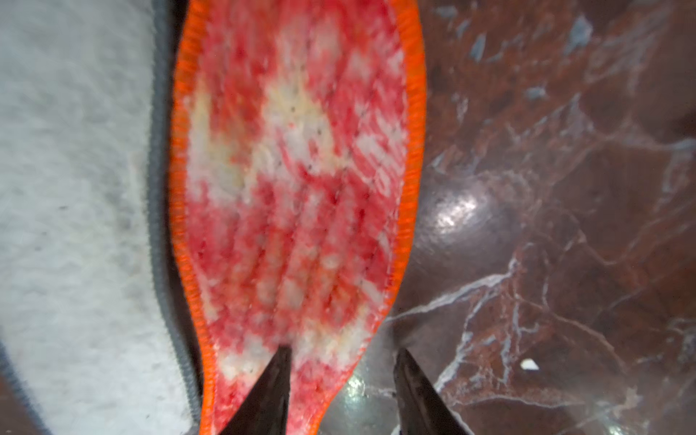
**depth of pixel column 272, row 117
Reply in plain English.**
6.0cm, roughly.

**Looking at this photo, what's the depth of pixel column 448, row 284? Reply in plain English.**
Looks like 8.9cm.

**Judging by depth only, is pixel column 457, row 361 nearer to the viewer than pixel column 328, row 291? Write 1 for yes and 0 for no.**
0

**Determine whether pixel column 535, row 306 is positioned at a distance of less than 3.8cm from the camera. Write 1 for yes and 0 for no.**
0

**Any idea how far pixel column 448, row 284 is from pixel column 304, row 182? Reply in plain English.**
Best guess: 6.3cm.

